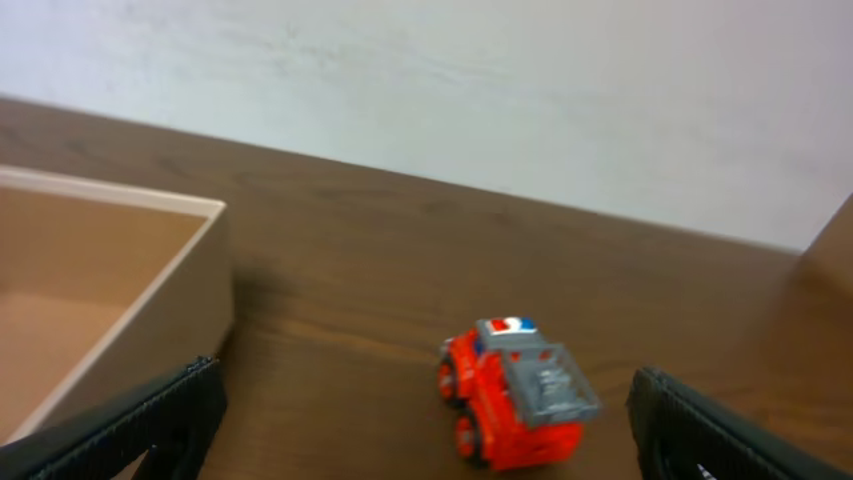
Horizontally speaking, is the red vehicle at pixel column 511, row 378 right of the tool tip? Yes
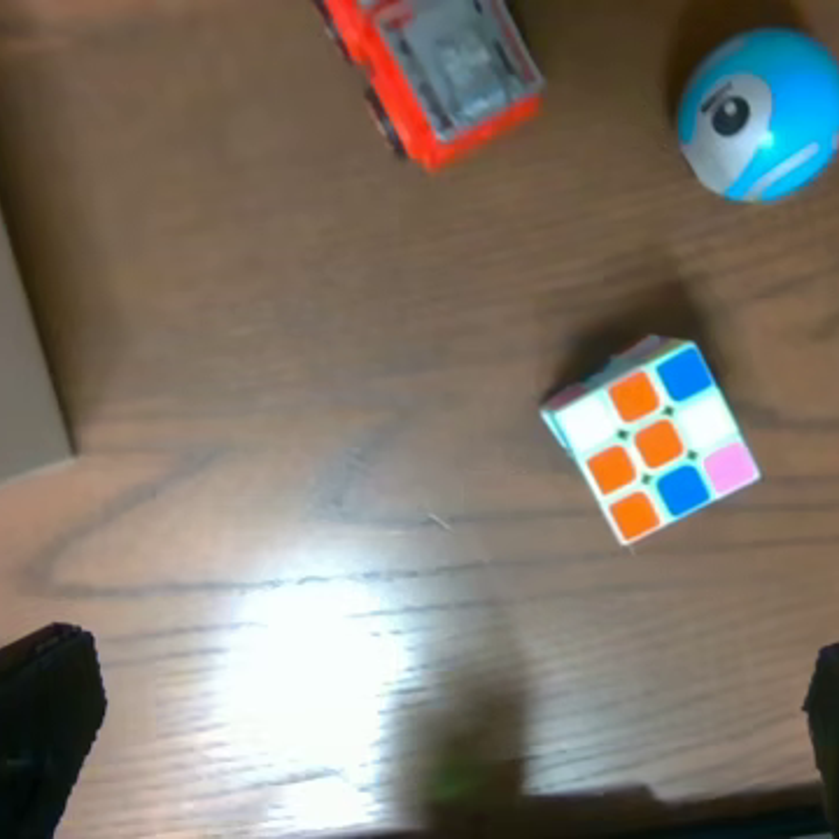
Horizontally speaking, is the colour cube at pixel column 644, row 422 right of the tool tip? Yes
